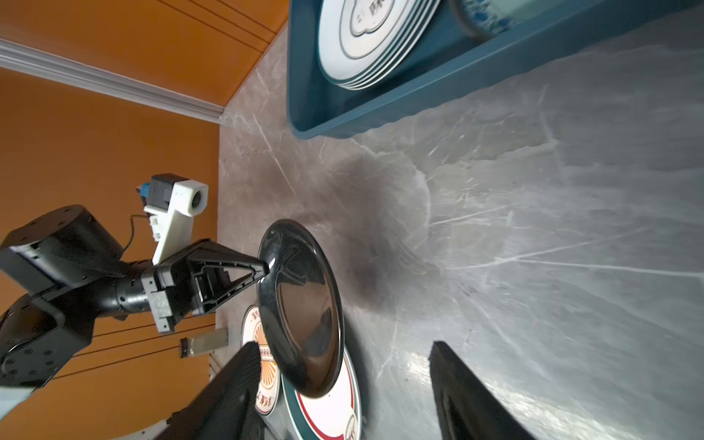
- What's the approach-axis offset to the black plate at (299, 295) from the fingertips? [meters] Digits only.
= 0.126
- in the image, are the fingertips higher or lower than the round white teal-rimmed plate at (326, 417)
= higher
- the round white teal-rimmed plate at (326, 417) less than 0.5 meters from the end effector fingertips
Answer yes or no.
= yes
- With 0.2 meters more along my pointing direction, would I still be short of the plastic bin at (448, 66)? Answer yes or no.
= no
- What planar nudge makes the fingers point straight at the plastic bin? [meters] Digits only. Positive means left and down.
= [-0.065, -0.094]
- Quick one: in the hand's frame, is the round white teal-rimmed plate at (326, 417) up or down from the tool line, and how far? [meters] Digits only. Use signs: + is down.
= 0.285
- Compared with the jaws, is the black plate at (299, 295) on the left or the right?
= left
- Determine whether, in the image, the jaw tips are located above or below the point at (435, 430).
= above
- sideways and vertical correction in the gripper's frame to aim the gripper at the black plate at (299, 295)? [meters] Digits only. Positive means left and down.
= [0.042, 0.094]
